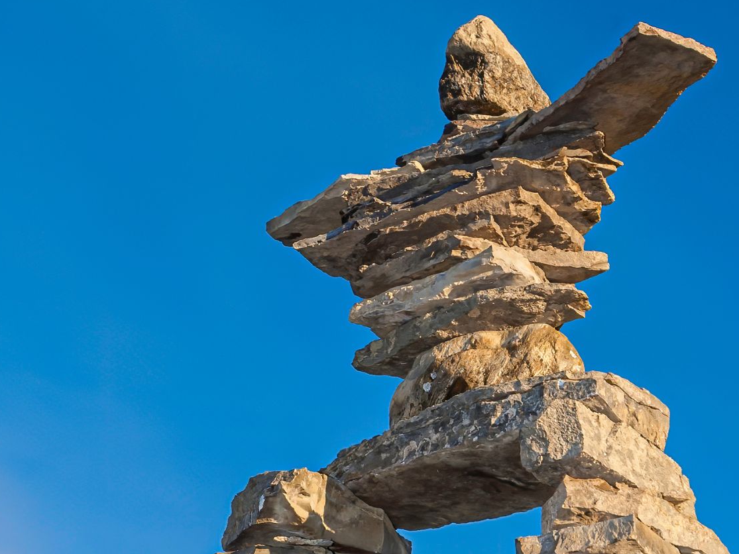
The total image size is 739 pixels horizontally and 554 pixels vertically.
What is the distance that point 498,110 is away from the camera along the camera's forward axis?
16959mm

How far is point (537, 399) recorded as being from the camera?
11854 millimetres

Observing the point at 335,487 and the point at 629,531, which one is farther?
the point at 335,487

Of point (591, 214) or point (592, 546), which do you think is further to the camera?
point (591, 214)

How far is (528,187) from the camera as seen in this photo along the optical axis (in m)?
14.8

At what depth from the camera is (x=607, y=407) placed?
455 inches

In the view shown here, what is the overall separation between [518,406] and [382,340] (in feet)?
10.5

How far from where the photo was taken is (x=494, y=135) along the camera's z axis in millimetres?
15564

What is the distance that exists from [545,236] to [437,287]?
170cm

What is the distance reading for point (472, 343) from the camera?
1365 cm

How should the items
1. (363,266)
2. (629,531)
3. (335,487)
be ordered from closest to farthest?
1. (629,531)
2. (335,487)
3. (363,266)

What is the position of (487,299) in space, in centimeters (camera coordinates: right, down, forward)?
(132, 26, 1359)

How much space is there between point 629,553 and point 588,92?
20.4 ft

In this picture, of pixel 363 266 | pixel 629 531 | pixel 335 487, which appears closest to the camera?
pixel 629 531

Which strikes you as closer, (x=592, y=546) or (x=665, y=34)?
(x=592, y=546)

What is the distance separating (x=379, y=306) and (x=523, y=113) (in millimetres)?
3165

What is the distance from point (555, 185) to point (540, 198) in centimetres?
24

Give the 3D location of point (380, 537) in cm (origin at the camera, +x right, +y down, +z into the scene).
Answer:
(11, 282, 1318)

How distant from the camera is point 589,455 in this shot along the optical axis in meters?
11.2

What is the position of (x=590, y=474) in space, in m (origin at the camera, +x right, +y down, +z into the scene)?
(2.07, 1.86, 11.30)

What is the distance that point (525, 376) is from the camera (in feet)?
42.3

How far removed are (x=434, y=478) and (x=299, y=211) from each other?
4957mm

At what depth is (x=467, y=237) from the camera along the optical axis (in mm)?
14622
